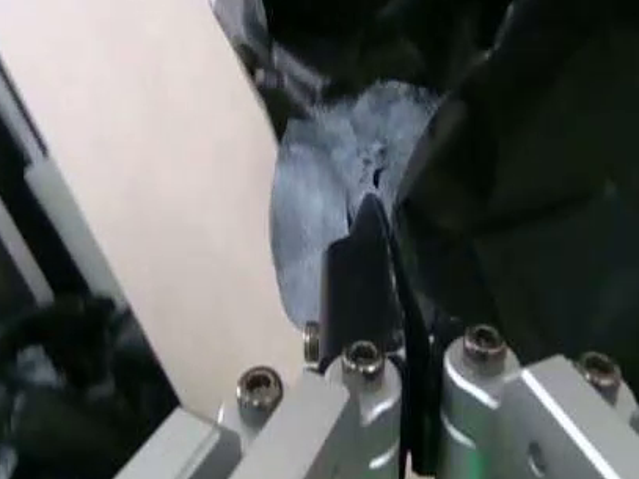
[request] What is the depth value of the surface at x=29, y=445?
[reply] 0.710 meters
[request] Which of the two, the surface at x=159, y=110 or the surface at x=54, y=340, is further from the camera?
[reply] The surface at x=54, y=340
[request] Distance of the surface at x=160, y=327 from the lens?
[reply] 0.753 meters
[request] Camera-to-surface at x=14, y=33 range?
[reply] 0.633 meters
